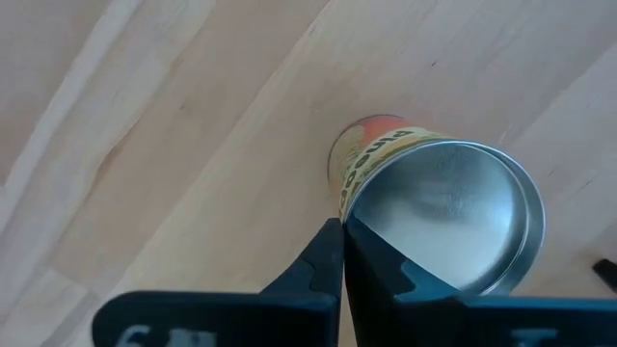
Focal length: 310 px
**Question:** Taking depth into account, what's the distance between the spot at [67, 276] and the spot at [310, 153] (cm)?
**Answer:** about 19.7 cm

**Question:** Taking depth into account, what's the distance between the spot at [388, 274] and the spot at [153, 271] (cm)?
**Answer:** about 20.5 cm

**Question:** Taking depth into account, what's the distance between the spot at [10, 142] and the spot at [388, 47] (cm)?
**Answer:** about 23.9 cm

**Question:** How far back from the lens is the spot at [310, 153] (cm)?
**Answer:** about 19.3 cm

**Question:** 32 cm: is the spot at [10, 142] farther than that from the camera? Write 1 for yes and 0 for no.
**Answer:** 0

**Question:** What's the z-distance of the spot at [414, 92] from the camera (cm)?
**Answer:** about 18.2 cm

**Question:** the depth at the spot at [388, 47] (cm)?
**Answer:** about 17.5 cm

